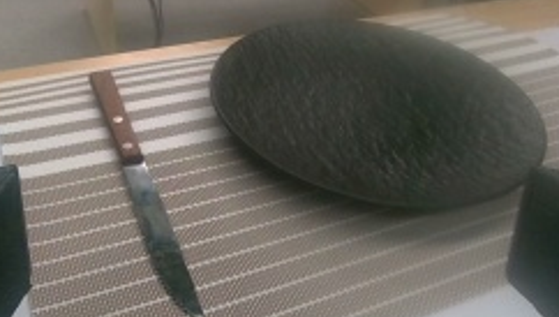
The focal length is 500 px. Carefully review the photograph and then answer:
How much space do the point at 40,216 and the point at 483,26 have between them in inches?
17.34

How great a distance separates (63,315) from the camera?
0.206m

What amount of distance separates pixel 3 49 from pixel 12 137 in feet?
5.403

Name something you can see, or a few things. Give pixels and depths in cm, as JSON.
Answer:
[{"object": "dark plate", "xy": [377, 107], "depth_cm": 35.2}, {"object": "wood-handled knife", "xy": [146, 190], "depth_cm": 26.6}]

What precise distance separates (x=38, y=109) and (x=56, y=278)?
14.1 centimetres

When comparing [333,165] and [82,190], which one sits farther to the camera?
[333,165]

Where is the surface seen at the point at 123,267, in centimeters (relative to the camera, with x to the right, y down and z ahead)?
(-7.4, 5.2, 23.0)

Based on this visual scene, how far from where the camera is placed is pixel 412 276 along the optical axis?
0.253 meters

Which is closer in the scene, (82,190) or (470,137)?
(82,190)

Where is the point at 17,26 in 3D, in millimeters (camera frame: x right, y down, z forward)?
(-992, -501, 1800)

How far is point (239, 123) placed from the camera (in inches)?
11.57

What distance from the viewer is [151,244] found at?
240mm

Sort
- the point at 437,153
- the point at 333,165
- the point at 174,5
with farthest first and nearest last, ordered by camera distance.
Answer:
the point at 174,5 → the point at 437,153 → the point at 333,165

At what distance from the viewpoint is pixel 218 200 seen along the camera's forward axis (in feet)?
0.897

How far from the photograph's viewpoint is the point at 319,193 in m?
0.289

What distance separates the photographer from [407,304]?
240mm

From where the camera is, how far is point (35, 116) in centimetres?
30.7

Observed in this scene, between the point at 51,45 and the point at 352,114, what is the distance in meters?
1.670
